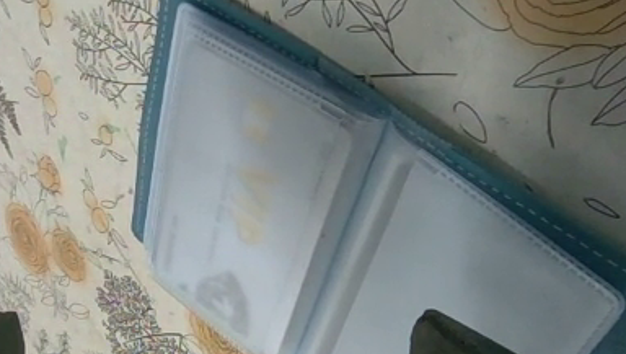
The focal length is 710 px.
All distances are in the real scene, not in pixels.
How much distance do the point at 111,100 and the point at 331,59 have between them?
10.4cm

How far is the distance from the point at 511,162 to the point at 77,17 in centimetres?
16.7

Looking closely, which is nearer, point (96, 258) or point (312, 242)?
point (312, 242)

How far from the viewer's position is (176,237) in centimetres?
22.4

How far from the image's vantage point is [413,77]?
0.17 meters

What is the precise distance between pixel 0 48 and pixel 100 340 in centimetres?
14.2

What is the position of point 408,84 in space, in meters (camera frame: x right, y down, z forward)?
(0.022, -0.021, 0.173)

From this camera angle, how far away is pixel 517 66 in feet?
0.51

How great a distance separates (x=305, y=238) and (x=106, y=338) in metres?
0.17

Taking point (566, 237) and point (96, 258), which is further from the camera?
point (96, 258)

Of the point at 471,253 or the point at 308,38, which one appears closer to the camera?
the point at 471,253

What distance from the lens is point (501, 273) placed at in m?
0.16

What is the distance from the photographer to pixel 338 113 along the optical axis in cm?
17.3

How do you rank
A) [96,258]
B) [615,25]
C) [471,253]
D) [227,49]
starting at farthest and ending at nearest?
[96,258] > [227,49] > [471,253] > [615,25]

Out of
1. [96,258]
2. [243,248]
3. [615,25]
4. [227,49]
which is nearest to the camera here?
[615,25]

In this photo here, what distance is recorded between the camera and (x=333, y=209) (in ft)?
0.60

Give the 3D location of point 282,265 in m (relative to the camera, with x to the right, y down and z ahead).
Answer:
(-0.009, 0.025, 0.201)

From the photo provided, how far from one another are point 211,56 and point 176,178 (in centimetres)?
4.2

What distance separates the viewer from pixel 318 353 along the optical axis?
208mm

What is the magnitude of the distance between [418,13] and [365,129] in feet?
0.09

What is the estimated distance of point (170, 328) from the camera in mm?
278

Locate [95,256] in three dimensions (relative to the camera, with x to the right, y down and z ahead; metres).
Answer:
(-0.097, 0.035, 0.301)

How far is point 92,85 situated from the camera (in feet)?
0.85
